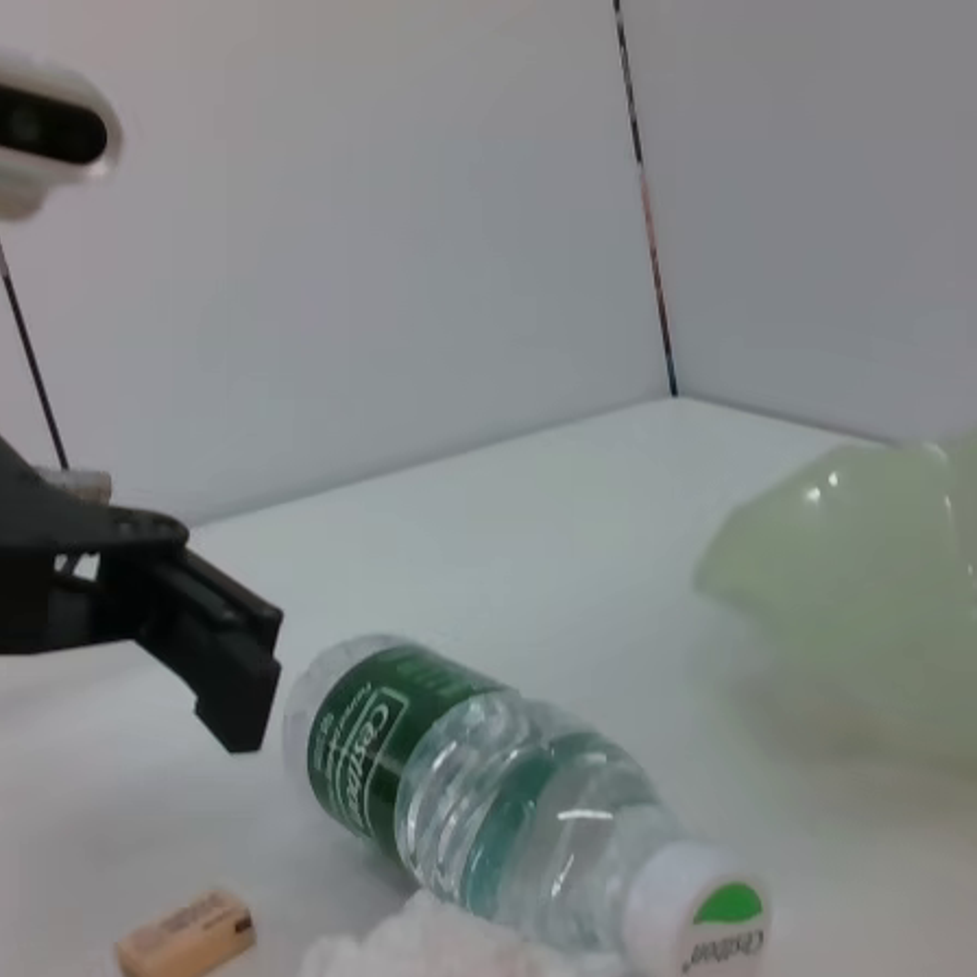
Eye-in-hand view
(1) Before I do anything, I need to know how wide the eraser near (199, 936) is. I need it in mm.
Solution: 19 millimeters
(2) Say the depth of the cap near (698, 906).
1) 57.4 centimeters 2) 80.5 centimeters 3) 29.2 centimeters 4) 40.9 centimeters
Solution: 3) 29.2 centimeters
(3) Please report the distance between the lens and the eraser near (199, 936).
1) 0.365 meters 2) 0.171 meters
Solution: 1) 0.365 meters
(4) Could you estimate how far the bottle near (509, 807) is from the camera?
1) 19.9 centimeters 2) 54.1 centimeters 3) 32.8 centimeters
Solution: 3) 32.8 centimeters
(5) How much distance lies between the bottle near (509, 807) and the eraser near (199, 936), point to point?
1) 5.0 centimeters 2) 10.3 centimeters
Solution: 2) 10.3 centimeters
